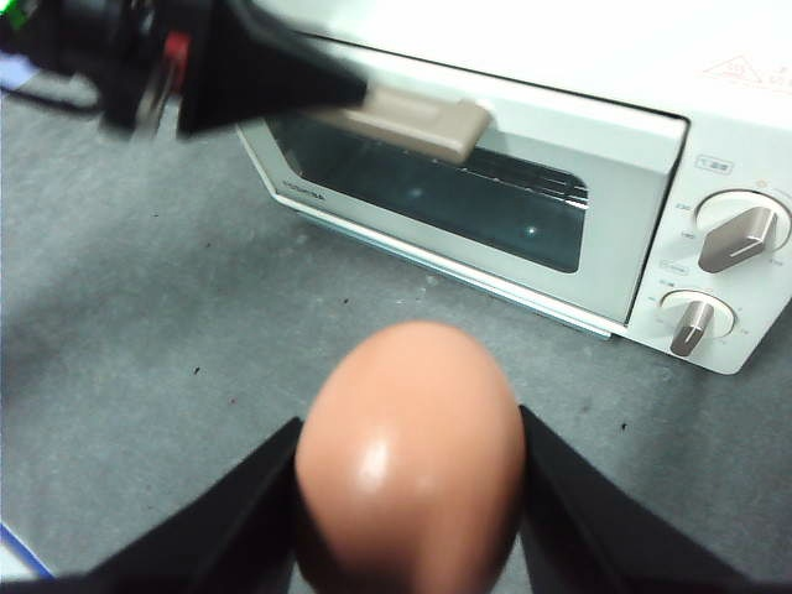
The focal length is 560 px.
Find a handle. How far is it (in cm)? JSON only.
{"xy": [422, 124], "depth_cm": 24.9}
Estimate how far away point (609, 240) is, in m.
0.294
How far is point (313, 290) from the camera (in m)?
0.445
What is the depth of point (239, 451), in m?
0.380
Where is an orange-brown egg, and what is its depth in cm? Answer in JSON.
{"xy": [408, 451], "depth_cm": 8.5}
